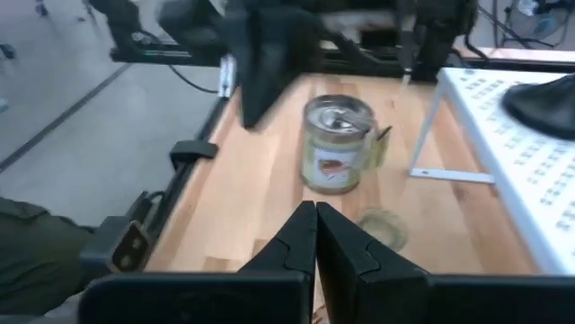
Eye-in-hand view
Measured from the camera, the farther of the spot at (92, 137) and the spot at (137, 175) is the spot at (92, 137).
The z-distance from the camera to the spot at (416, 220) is 0.32 m.
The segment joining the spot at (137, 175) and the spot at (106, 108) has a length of 0.85 m.
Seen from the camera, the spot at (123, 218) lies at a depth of 0.26 m.
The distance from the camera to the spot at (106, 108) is 2.10 m.
